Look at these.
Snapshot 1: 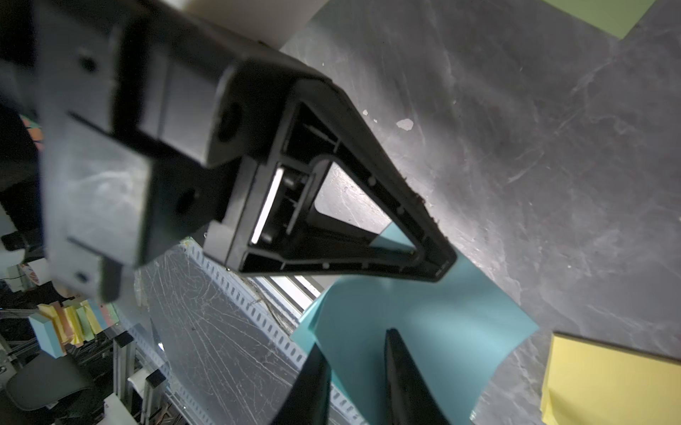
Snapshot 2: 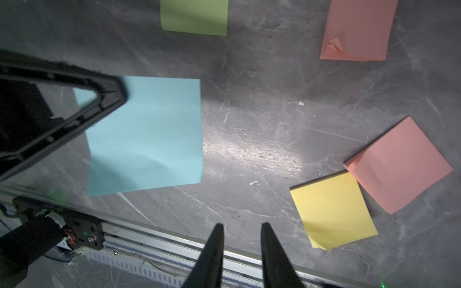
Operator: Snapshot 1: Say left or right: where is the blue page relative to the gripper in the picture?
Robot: Right.
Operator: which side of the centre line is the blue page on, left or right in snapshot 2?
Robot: Left.
